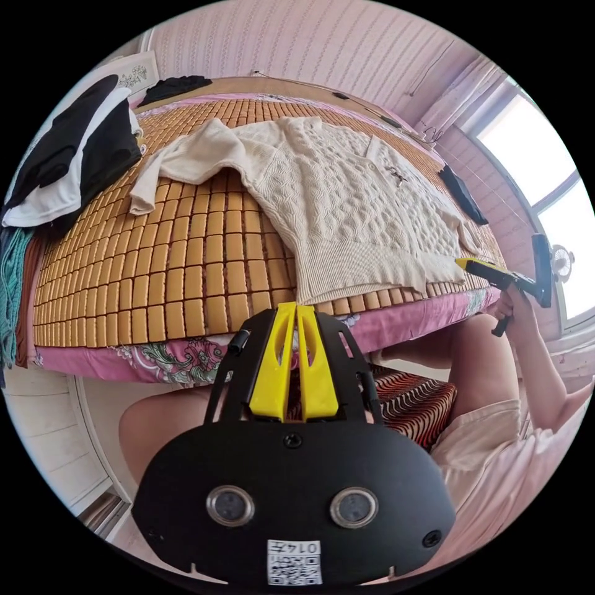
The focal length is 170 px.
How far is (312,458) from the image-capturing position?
41 millimetres

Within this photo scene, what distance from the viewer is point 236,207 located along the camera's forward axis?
23.9cm

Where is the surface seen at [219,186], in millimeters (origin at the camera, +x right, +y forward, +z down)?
(-139, 241, -201)

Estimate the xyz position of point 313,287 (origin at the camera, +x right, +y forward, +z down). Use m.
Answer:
(0.017, 0.232, -0.022)

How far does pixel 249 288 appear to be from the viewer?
8.45 inches

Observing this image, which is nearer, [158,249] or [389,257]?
[158,249]

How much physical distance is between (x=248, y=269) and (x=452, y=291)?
44.7 cm

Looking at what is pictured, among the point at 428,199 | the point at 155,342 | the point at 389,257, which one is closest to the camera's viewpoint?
the point at 155,342

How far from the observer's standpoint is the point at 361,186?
31.4 centimetres

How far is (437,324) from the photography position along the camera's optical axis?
0.334 m

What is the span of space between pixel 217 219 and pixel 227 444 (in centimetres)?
27.0

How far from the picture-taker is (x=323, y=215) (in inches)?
10.38

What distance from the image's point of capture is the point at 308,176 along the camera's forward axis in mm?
279

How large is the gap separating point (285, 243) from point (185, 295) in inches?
5.98

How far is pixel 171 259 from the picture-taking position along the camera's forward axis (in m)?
0.195

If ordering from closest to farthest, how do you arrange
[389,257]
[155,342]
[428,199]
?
[155,342] → [389,257] → [428,199]

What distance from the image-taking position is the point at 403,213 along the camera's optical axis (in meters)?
0.330

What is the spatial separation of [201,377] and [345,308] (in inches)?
8.64

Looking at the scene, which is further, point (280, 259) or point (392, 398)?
point (392, 398)

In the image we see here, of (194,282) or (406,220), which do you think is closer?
(194,282)

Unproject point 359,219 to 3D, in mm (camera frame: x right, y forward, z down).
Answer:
(105, 283, -153)

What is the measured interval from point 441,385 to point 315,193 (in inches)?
19.97

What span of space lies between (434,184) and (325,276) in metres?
0.815
